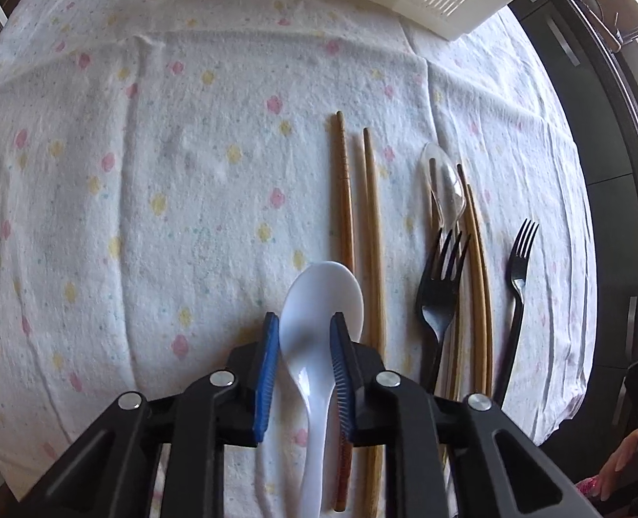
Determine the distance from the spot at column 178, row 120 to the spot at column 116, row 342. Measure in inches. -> I get 4 in.
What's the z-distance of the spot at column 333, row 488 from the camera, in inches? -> Somewhere near 5 in.
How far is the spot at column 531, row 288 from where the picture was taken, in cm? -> Its depth is about 20 cm.
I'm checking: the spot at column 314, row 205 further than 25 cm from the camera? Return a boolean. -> False
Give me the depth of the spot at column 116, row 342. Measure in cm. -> It's roughly 11 cm from the lens.
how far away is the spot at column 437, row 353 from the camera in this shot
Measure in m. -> The camera is 0.15 m from the spot at column 437, row 353.
